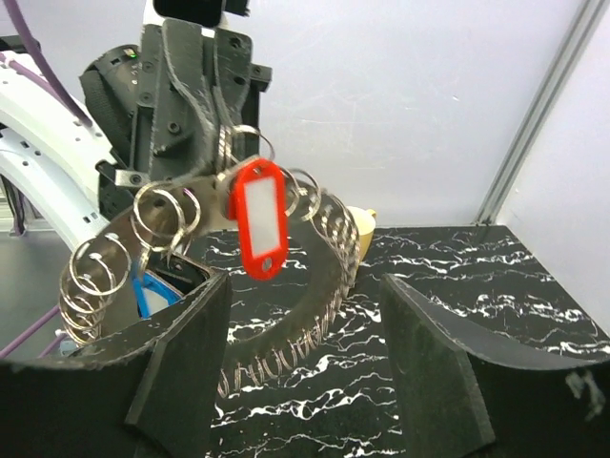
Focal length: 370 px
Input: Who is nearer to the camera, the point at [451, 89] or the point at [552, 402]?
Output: The point at [552, 402].
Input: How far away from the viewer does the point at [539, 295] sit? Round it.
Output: 72 cm.
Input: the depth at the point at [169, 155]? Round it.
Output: 19 cm.
